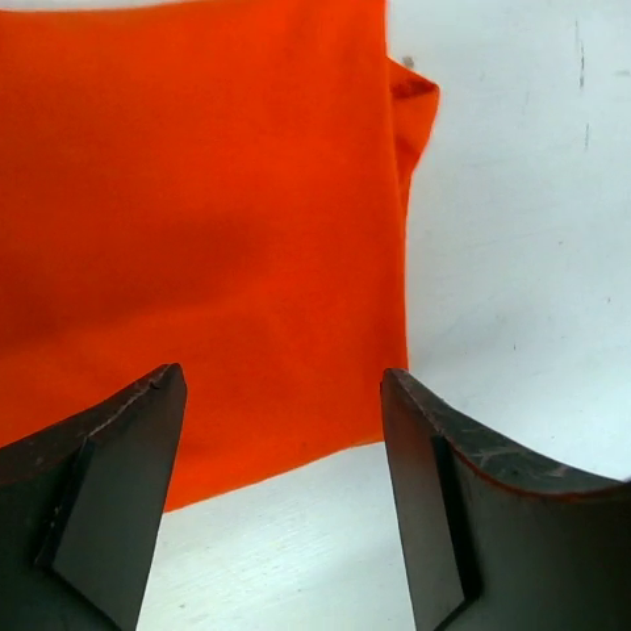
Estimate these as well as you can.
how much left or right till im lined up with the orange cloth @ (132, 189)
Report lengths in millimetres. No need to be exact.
left by 59
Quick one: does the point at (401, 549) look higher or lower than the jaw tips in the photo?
lower
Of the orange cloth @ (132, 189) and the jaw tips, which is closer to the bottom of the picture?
the jaw tips
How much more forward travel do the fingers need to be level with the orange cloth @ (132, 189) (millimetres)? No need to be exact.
81
